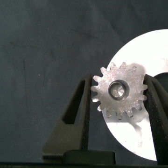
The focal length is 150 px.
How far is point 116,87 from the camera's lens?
0.379ft

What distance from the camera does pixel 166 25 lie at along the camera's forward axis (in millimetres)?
153

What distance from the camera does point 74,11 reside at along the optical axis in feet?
0.548

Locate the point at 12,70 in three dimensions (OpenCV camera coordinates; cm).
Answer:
(-7.8, -1.5, 17.9)

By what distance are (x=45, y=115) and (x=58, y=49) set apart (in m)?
0.074

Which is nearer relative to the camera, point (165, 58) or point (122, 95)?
point (122, 95)

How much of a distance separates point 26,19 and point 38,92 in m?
0.081

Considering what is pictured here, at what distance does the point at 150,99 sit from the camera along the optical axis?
0.096m

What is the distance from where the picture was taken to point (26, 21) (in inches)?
6.89

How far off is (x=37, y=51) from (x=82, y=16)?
0.206 ft

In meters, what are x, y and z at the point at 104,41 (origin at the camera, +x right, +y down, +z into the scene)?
(0.023, -0.046, 0.163)

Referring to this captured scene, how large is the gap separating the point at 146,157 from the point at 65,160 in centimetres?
12.5

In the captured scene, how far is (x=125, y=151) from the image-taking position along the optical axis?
0.164 metres

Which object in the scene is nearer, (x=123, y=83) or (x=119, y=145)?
(x=123, y=83)

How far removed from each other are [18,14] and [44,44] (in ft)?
0.143

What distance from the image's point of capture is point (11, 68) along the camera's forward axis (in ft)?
0.588

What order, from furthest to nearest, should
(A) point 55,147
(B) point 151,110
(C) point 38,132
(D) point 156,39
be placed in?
(C) point 38,132 > (D) point 156,39 > (B) point 151,110 > (A) point 55,147

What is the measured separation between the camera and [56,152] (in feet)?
0.222

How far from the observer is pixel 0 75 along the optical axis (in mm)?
181

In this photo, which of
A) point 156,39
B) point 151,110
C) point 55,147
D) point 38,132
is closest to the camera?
point 55,147

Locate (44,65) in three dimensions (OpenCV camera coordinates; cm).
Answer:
(-4.2, -2.1, 17.4)

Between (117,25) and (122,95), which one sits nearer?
(122,95)

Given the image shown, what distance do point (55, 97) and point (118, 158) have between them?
0.098 meters
